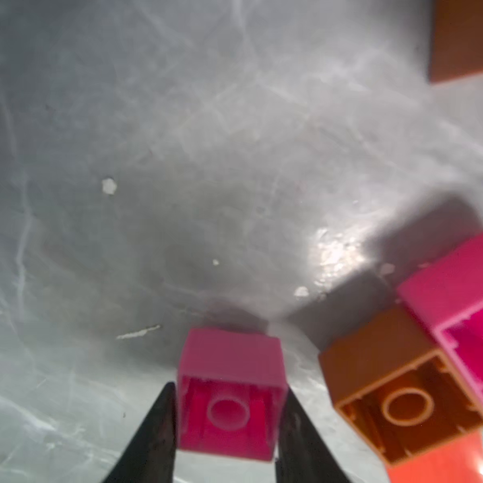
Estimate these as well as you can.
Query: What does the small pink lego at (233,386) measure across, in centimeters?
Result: 3.1 cm
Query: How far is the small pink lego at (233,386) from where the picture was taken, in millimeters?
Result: 81 mm
